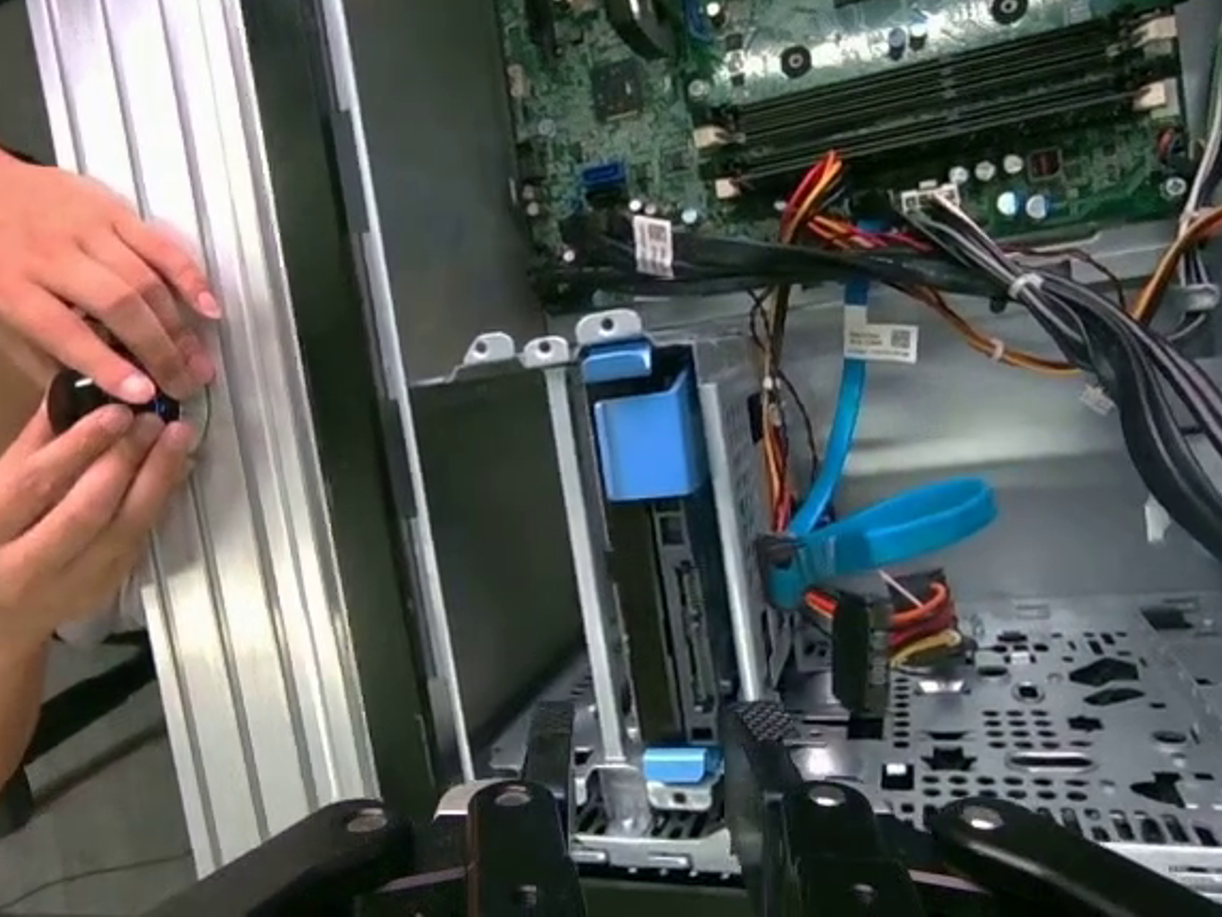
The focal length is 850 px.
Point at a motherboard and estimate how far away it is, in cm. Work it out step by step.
Location: (968, 41)
Edge pixels: (506, 70), (1177, 63)
Apparent size = sqrt((1177 - 506)^2 + (70 - 63)^2) = 671 px
Real size: about 24.3 cm
Depth = focal length * real size / apparent size = 850 * 24.3 / 671 = 30.8 cm
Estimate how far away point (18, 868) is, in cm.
171.9
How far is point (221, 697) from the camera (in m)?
0.484
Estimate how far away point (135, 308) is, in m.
0.413
